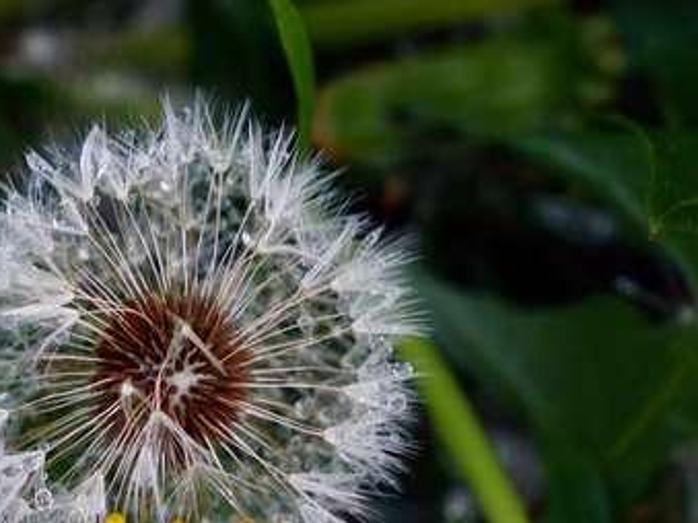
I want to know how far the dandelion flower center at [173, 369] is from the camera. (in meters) 0.230 m
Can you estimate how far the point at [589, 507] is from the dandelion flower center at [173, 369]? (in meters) 0.069 m
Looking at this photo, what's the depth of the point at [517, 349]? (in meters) 0.302 m
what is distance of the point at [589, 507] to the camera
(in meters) 0.281 m
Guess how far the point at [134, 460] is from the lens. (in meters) 0.228 m
